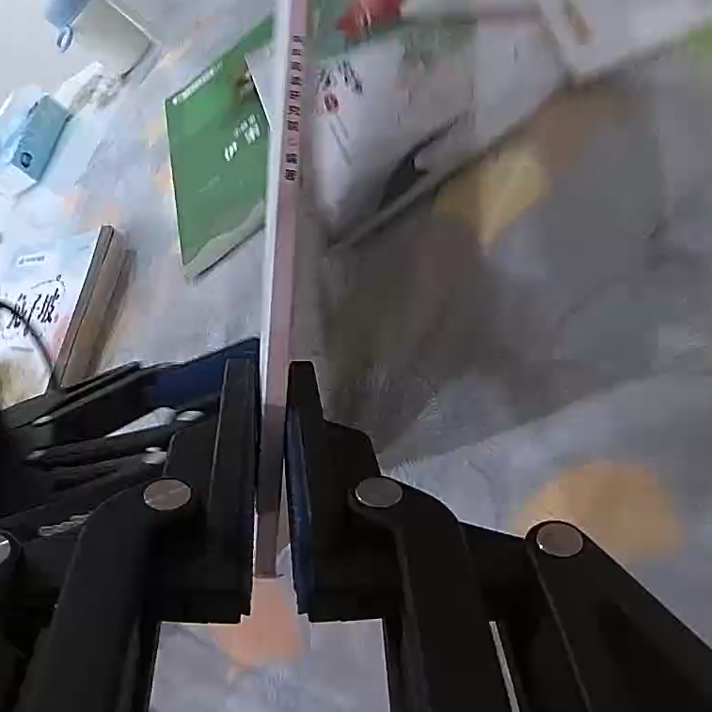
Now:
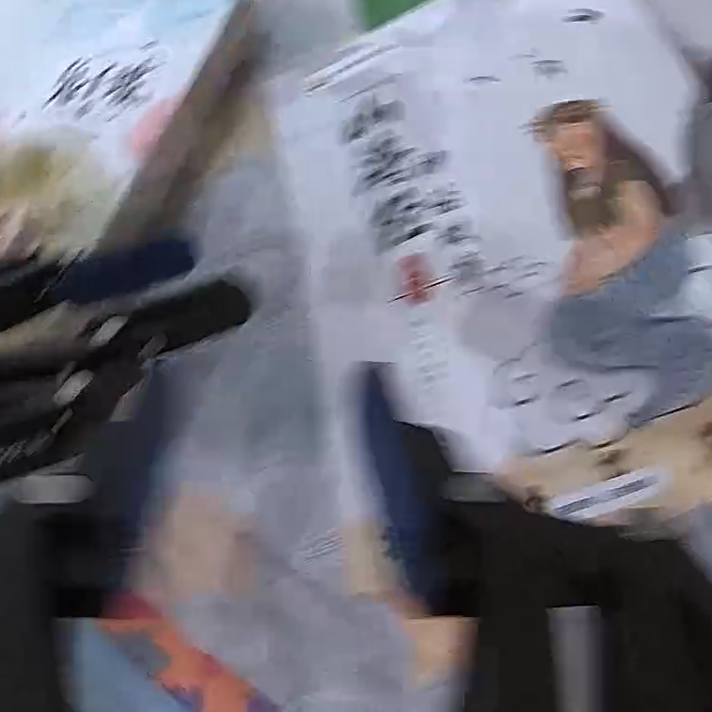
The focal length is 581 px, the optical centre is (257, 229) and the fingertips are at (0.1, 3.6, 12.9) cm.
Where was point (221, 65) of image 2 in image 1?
[104, 282]
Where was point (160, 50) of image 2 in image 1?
[63, 280]
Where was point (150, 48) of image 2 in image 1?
[58, 279]
